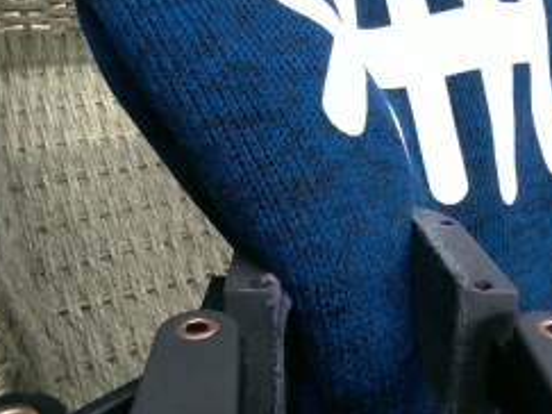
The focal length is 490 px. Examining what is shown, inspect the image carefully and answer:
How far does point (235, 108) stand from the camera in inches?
3.33

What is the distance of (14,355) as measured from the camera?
13.5 centimetres

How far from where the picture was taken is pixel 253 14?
9.0 cm

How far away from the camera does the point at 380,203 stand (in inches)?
3.51

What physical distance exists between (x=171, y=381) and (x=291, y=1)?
0.235 ft

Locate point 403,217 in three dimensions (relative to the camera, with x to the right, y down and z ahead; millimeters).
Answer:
(24, 2, 93)

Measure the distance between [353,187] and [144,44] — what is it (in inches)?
1.70

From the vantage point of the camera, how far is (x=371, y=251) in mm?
86

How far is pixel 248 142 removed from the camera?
8.4 centimetres

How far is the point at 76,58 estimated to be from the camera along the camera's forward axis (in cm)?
32.7

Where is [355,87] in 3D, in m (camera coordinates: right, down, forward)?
(0.015, -0.023, 0.093)

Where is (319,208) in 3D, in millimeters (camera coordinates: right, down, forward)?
(8, 0, 84)

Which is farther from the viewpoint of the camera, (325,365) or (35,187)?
(35,187)

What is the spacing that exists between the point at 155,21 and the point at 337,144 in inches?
1.47

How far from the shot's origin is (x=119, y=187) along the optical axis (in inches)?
11.23

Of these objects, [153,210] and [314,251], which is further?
[153,210]

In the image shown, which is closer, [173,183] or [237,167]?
[237,167]

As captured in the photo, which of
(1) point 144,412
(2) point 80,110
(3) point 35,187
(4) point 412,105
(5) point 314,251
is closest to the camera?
(1) point 144,412

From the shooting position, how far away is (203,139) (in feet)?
0.278

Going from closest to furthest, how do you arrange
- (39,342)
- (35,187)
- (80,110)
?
(39,342)
(35,187)
(80,110)

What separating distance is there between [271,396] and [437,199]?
0.062 metres

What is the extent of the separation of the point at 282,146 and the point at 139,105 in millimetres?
30

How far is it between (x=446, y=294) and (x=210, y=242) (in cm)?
21.5
